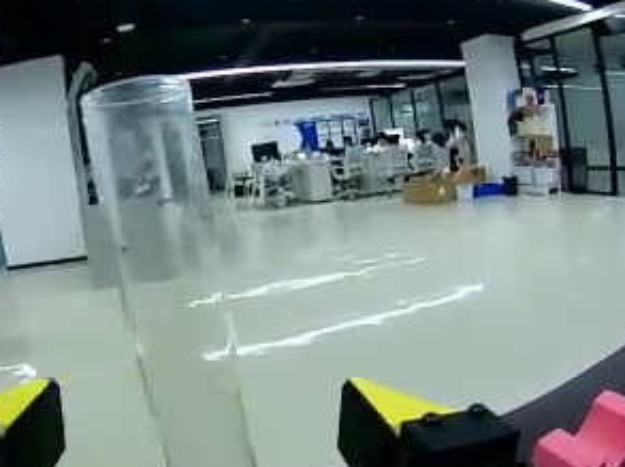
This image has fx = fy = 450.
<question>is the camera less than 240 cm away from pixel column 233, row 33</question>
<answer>No.</answer>
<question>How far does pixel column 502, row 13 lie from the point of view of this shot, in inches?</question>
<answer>195 in.</answer>
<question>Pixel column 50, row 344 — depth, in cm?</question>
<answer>235 cm.</answer>
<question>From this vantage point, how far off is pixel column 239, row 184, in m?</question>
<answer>5.61 m.</answer>
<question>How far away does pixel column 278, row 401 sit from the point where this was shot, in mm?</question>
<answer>1819 mm.</answer>
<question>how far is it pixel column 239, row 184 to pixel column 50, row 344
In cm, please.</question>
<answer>358 cm.</answer>
